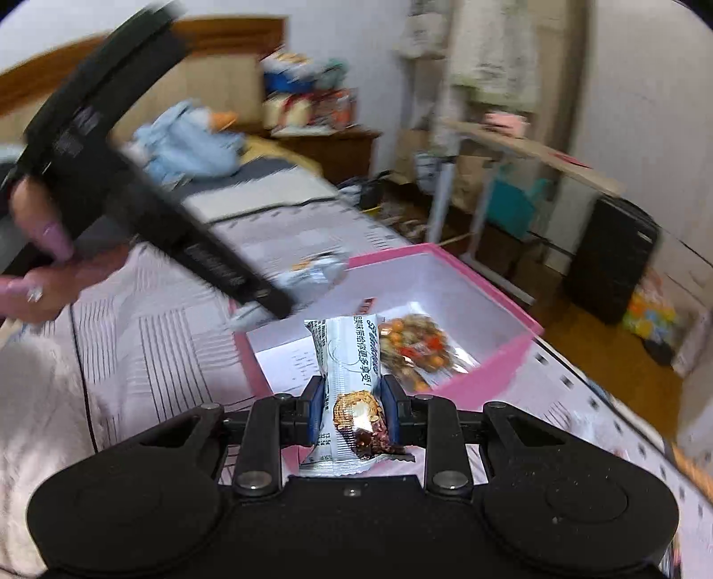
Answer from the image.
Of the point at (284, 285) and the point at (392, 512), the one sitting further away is the point at (284, 285).
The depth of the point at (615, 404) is 36.9 cm.
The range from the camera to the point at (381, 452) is 11.3 cm.
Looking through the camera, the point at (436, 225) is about 107.6 cm away.
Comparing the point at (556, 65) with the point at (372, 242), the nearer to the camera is the point at (372, 242).
